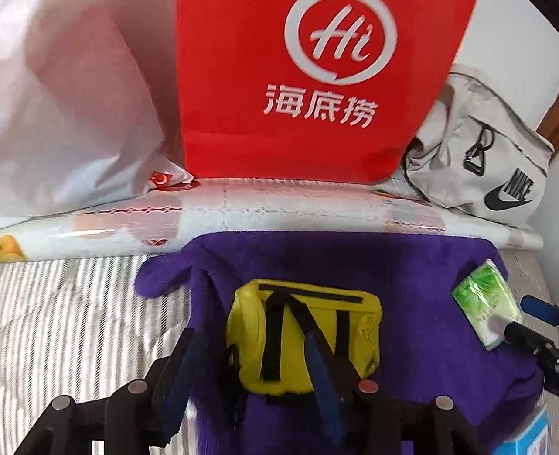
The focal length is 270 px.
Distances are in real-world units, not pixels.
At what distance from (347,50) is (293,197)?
0.414 feet

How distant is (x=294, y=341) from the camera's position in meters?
0.155

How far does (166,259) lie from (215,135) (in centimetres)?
11.5

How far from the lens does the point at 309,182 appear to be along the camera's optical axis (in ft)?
0.885

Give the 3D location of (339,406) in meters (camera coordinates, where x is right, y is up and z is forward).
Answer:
(0.019, -0.052, 0.065)

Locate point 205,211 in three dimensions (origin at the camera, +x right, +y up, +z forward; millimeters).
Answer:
(-51, 12, 182)

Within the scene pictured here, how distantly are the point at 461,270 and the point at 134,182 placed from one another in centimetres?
32.4

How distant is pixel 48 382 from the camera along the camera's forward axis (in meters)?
0.112

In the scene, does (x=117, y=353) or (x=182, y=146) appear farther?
(x=182, y=146)

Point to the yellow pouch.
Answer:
(298,339)

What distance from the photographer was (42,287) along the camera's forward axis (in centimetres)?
15.1

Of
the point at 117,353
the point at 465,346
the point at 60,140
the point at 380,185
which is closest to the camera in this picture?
the point at 60,140

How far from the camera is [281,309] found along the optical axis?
0.162m

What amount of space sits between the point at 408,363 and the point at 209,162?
0.245m

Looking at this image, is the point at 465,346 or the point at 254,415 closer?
the point at 254,415

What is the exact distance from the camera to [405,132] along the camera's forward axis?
23.7 centimetres

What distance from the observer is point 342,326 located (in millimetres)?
166

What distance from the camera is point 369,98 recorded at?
0.200 m
